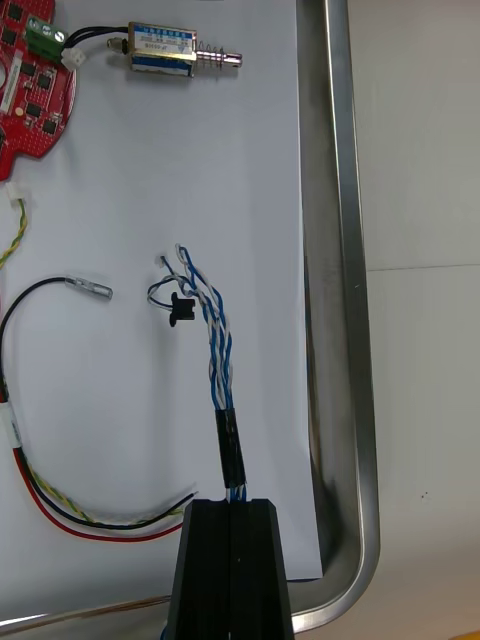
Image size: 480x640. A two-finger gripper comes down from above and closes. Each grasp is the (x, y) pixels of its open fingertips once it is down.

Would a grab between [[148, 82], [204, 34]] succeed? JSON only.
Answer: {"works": false, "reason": "slips"}

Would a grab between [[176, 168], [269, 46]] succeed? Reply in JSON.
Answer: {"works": false, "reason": "misses"}

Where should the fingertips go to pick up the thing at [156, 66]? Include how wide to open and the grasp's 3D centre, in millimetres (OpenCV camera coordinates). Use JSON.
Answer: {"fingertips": [[176, 18], [177, 97]], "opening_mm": 36, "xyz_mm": [-26, -125, 186]}

